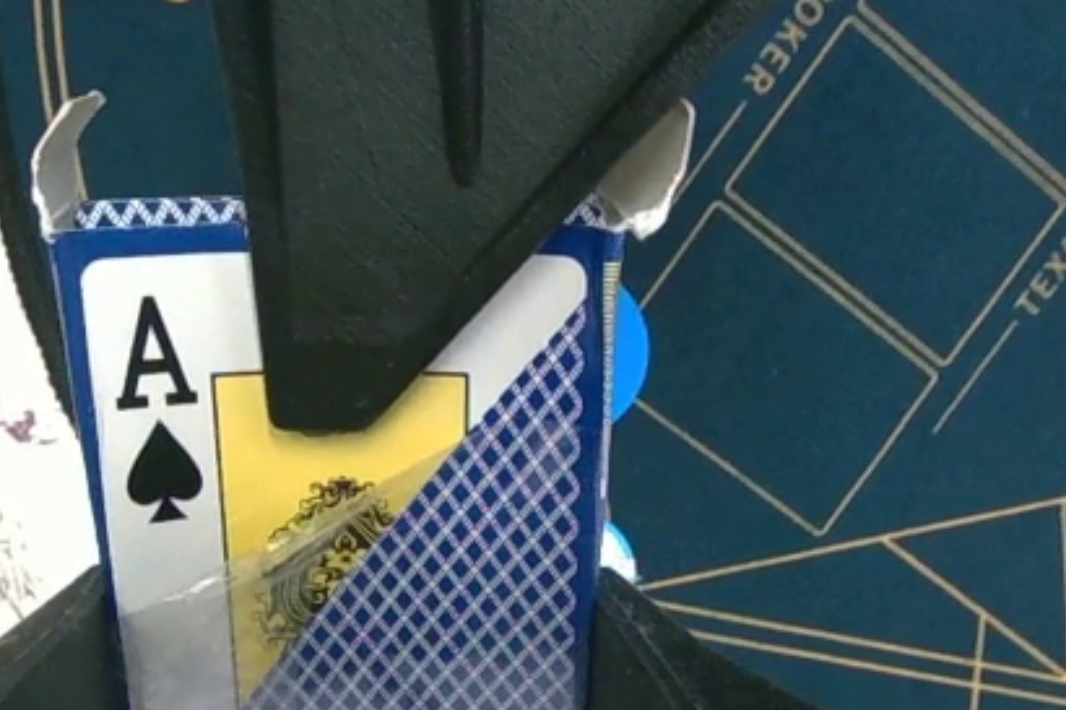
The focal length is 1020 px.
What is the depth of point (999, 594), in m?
0.321
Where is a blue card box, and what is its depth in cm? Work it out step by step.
Location: (349, 609)
Endpoints: (89, 478), (604, 478)
Size in pixels = 604 - 89 = 515 px
Real size ≈ 6.3 cm
Depth = focal length · real size / size in pixels = 1020 · 6.3 / 515 = 12.5 cm
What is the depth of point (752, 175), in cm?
29.0
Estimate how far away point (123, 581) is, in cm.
12.5
